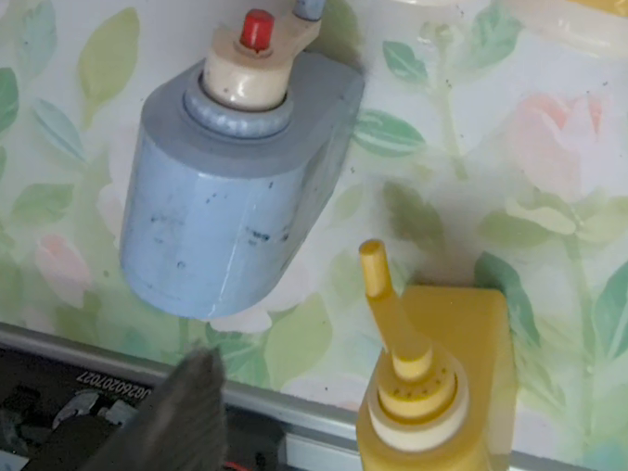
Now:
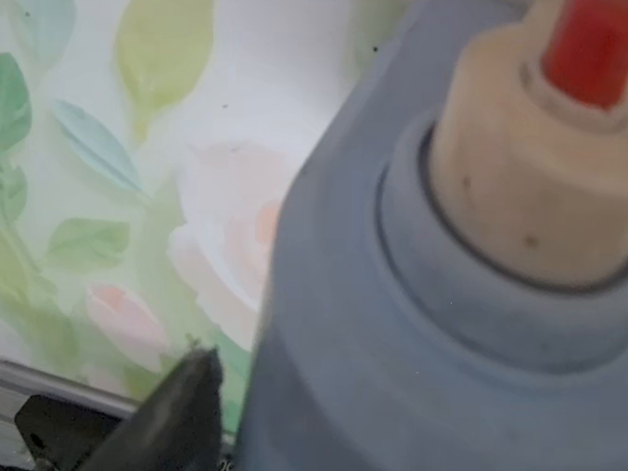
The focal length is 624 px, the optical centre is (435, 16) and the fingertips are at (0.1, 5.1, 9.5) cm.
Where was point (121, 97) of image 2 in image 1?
[78, 96]
